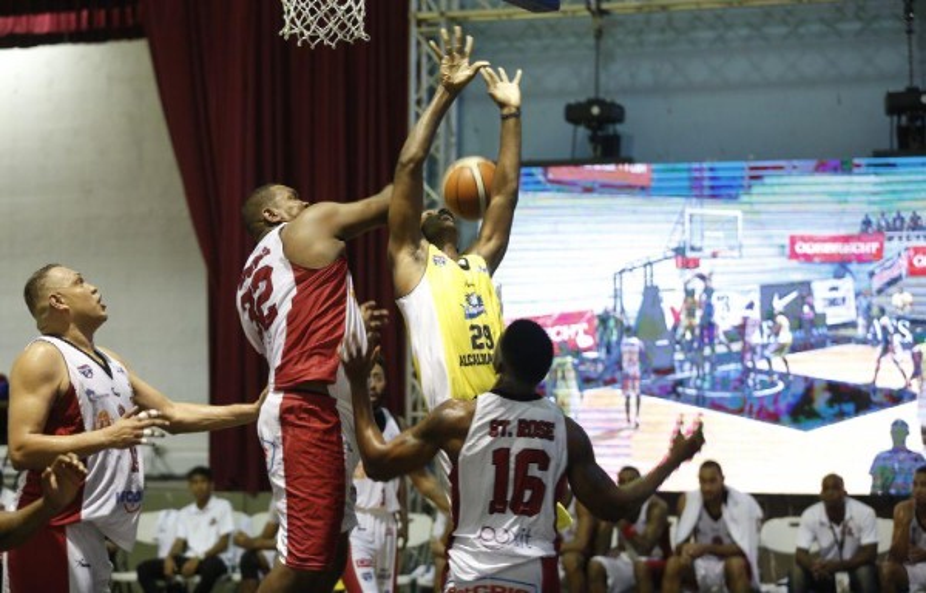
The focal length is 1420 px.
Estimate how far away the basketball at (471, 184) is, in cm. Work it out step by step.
Edge pixels: (469, 156), (469, 221)
Real span ≈ 31.3 cm
Span in pixels = 221 - 156 = 65 px
Depth = focal length * real span / span in pixels = 1420 * 31.3 / 65 = 683.8 cm
